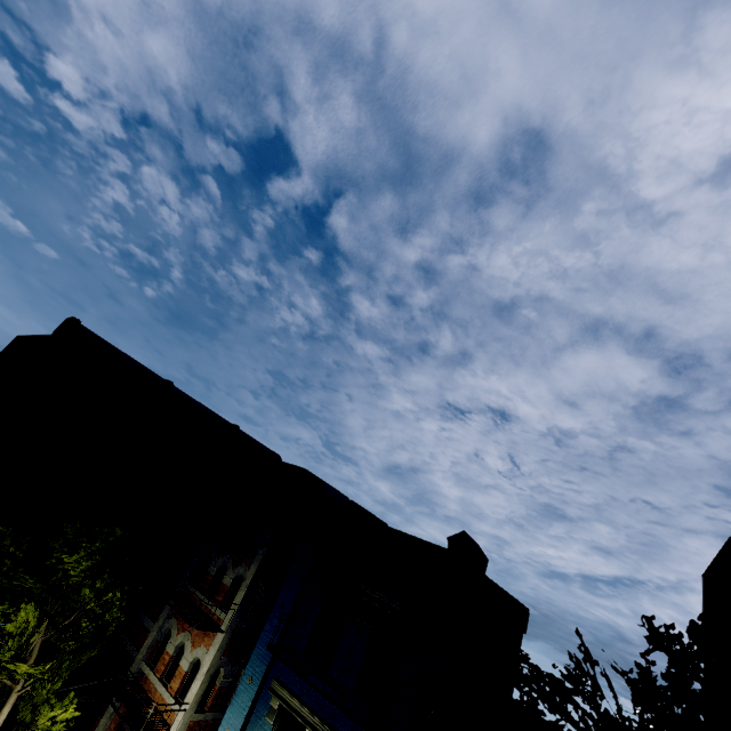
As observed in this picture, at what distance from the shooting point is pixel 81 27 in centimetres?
7569

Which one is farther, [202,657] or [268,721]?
[202,657]

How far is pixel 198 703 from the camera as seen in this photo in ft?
35.9

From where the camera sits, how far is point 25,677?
8906mm

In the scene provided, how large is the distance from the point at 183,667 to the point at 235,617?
2231mm

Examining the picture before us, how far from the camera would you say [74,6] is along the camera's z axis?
73.4 m

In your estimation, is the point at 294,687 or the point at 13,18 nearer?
the point at 294,687

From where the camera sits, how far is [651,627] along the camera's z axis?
5.05 metres

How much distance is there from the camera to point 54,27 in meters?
73.6

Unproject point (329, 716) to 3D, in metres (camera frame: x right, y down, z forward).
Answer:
(-0.88, 8.61, 8.96)

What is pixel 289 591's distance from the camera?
36.5 ft

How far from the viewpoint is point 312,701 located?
9.33 m

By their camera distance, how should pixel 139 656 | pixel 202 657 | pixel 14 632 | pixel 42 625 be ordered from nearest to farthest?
pixel 14 632
pixel 42 625
pixel 202 657
pixel 139 656

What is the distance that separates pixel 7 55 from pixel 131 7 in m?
26.4

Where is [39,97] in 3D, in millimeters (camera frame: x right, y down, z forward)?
(-69368, -56976, 77750)

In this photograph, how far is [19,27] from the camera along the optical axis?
232 ft

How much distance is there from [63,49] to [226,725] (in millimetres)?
116606

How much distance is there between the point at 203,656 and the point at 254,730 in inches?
118

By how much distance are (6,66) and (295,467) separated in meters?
110

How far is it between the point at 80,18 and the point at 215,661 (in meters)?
115

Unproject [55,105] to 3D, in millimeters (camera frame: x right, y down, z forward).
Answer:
(-67663, -56697, 79750)

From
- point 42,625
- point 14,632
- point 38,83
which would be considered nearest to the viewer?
point 14,632

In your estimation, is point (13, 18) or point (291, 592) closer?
point (291, 592)
